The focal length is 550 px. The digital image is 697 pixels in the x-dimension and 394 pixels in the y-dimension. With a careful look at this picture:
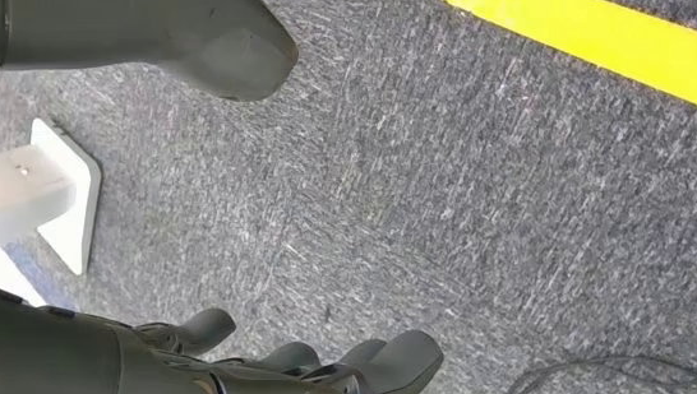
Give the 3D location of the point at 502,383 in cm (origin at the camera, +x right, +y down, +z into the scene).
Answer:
(18.6, 22.9, 69.0)

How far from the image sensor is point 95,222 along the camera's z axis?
1157mm

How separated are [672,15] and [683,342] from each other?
31.2 centimetres

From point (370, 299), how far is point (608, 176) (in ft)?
1.129

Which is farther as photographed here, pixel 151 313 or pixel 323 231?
pixel 151 313

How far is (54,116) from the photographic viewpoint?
117.6 centimetres

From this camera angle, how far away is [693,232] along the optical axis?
0.550 meters

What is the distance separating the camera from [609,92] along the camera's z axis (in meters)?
0.566

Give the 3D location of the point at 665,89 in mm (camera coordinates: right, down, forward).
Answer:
(291, -99, 541)

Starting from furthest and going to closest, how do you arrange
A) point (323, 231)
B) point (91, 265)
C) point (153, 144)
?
point (91, 265)
point (153, 144)
point (323, 231)

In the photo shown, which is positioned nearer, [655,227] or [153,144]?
[655,227]

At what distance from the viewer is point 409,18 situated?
668mm

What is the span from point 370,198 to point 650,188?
0.320 m

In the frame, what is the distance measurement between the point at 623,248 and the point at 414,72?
0.298m

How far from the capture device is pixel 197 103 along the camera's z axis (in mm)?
903

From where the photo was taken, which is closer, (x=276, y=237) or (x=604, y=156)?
(x=604, y=156)

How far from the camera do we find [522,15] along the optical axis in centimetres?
59.7

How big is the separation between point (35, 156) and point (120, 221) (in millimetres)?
252

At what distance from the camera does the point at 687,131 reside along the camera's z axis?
538 millimetres

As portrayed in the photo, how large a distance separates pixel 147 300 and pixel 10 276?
62.9 cm

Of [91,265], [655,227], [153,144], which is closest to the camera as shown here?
[655,227]

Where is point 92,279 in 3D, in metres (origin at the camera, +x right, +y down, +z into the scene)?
(-0.592, 0.192, 1.210)

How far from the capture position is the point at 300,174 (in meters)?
0.809
